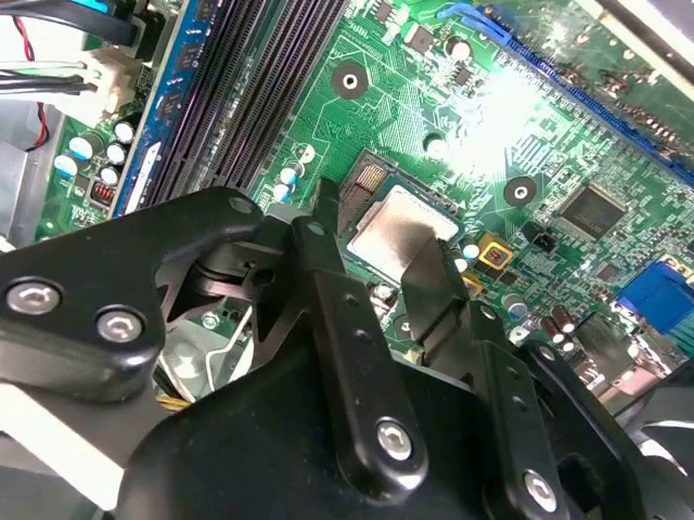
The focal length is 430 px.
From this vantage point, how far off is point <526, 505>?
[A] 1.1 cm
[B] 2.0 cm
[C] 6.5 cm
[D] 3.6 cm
[C]
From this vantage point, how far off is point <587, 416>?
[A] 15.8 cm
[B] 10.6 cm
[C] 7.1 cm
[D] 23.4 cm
[B]
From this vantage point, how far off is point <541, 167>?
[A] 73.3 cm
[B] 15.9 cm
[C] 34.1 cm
[B]
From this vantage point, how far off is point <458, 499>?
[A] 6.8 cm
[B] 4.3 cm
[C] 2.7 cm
[A]
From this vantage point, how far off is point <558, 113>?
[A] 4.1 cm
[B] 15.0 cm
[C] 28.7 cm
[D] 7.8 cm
[B]
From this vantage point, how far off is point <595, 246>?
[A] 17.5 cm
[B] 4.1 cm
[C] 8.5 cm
[A]
